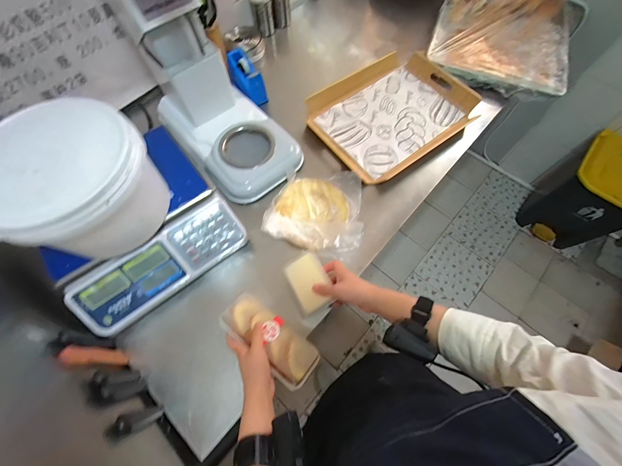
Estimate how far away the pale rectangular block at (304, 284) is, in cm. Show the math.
Edges: (297, 257), (322, 307)
Physical span ~ 10.8 cm
Span in the image = sqrt((322 - 297)**2 + (307 - 257)**2) = 56 px
Focal length ~ 270 px
Distance from the camera = focal length * physical span / span in the image = 270 * 10.8 / 56 = 52.1 cm
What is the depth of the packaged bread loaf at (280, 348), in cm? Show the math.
Edges: (233, 304), (310, 375)
Physical span ~ 19.1 cm
Span in the image = sqrt((310 - 233)**2 + (375 - 304)**2) = 105 px
Distance from the camera = focal length * physical span / span in the image = 270 * 19.1 / 105 = 49.1 cm
